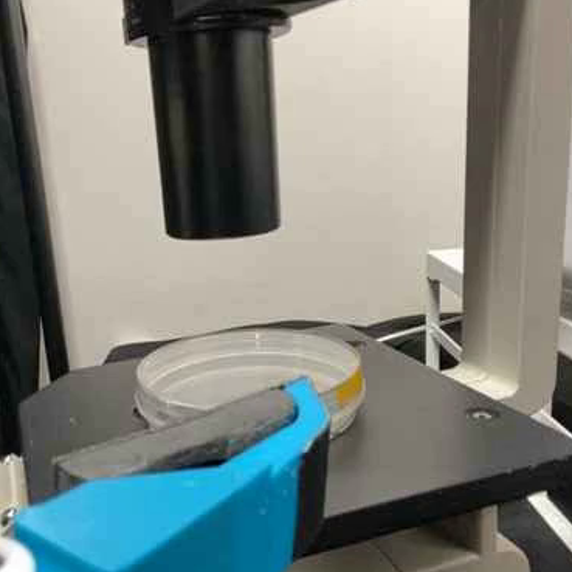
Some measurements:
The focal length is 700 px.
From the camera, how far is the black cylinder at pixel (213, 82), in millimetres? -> Maybe 225 mm.
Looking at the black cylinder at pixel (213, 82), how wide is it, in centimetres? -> Around 4.0 cm across.
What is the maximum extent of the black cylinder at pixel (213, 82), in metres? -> That's around 0.066 m.
